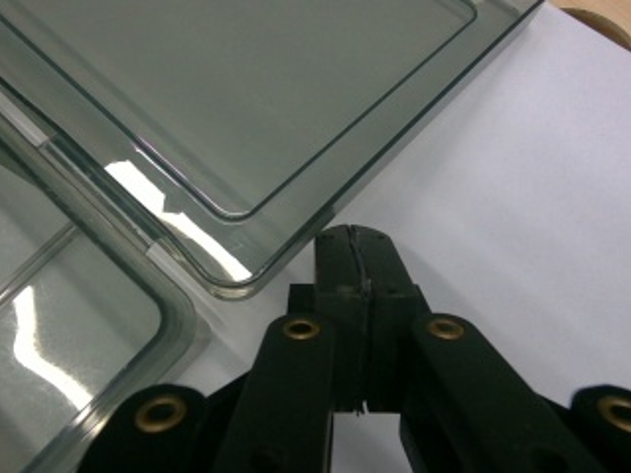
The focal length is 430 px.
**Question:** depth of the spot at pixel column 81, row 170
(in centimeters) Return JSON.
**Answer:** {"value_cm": 12}

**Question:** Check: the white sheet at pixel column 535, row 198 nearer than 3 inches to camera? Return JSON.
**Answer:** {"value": false}

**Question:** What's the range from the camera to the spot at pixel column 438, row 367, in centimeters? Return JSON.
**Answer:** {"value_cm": 6}

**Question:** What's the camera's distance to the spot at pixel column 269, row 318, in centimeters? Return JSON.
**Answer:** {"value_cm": 11}

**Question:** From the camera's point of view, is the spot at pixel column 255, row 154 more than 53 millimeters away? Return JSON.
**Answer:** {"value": true}

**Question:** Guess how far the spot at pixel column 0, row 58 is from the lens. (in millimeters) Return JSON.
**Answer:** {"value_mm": 125}

